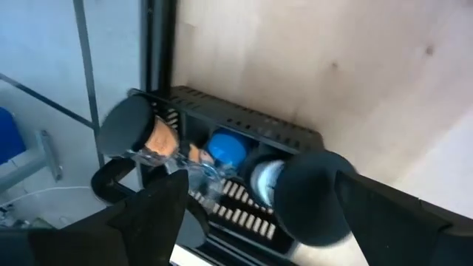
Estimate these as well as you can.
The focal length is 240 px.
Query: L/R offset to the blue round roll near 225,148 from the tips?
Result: left 2.0 cm
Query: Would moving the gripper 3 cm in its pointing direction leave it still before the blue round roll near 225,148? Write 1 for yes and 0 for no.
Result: 1
